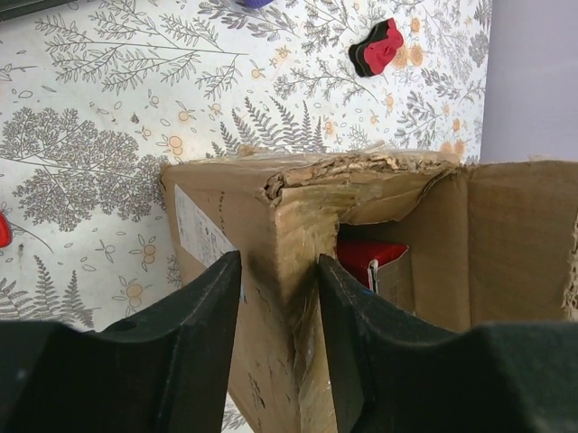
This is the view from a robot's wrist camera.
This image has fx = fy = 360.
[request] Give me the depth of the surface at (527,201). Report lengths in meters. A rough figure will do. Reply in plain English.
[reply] 0.13 m.
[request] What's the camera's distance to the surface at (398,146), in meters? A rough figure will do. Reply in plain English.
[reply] Looks like 0.49 m.
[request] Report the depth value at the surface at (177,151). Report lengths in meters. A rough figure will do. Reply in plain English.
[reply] Approximately 0.31 m.
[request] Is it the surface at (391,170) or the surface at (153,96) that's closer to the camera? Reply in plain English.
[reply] That would be the surface at (391,170).
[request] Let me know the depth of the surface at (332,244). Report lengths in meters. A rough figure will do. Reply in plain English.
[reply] The camera is 0.15 m from the surface at (332,244).
